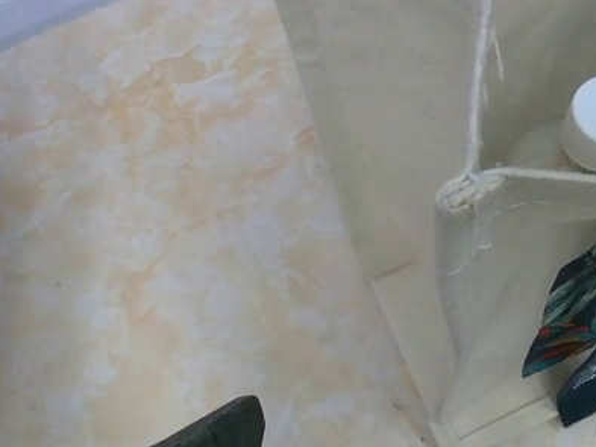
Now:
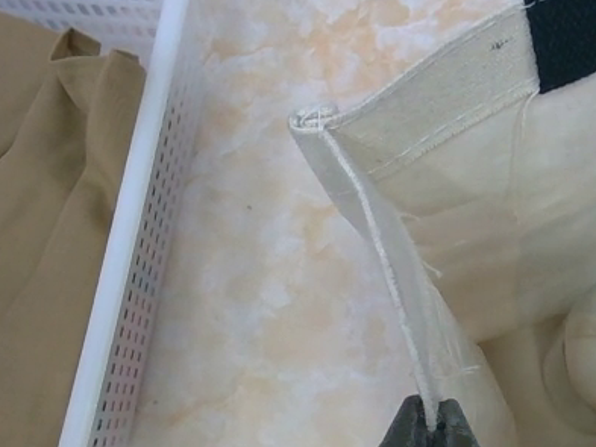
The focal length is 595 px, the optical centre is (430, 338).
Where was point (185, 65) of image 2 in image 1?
out of view
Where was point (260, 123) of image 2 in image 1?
[60, 196]
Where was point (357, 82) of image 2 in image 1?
[160, 141]
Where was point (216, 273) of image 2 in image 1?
[27, 360]
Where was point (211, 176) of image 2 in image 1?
[11, 258]
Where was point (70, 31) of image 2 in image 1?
out of view
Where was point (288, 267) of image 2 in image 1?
[110, 338]
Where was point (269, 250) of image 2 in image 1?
[86, 325]
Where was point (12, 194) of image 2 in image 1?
out of view
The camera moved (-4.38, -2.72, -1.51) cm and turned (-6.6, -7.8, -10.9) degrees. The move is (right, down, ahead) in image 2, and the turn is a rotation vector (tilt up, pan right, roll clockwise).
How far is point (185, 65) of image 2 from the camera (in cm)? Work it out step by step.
Match in image 1: out of view, so can't triangulate
Estimated depth ≈ 35.3 cm
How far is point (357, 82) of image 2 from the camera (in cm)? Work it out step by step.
Match in image 1: (160, 141)
Lens distortion: small
Corrected for the turn = (160, 141) rotated by (6.6, 7.8, 10.9) degrees = (289, 32)
Parallax in x = 289 − 357 = -68 px
Pixels from centre = 289 − 430 = -141 px
Depth = (focal length × move right − pixels from centre × move ahead) / parallax = (595 × (-4.38) − (-141) × (-1.51)) / (-68) = (-2606.1 − 212.91) / (-68) = -2819.01 / (-68) = 41.5 cm
